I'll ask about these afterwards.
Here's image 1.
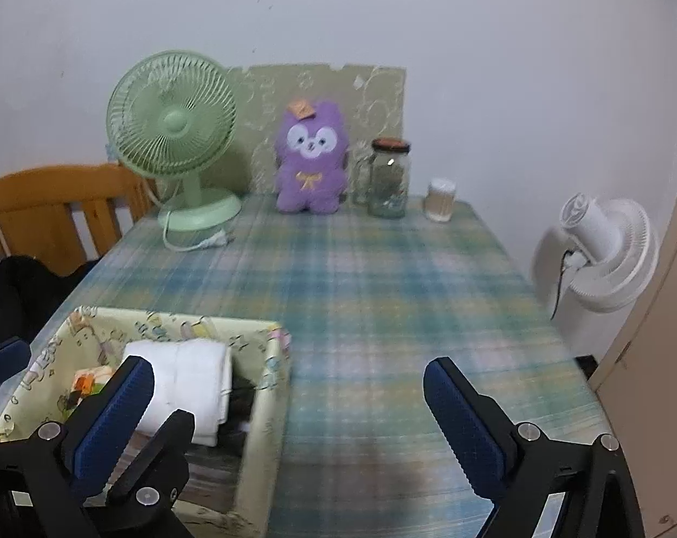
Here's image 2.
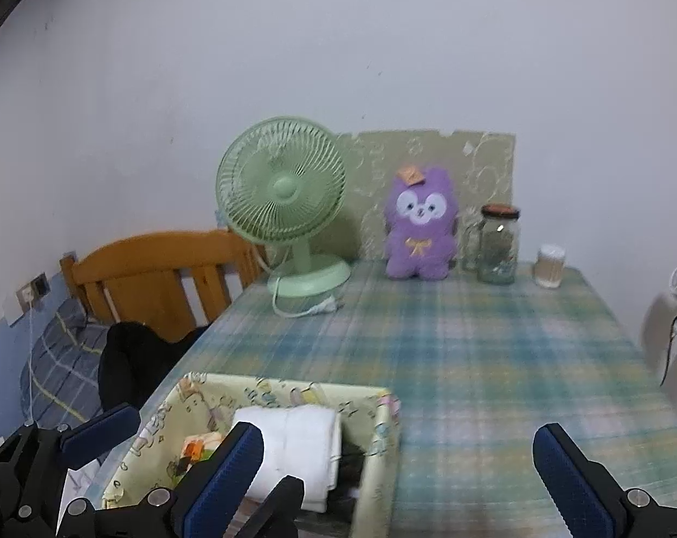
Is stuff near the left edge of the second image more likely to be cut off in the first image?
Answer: yes
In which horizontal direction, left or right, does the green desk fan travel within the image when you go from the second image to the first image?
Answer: left
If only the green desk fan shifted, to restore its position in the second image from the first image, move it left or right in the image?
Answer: right
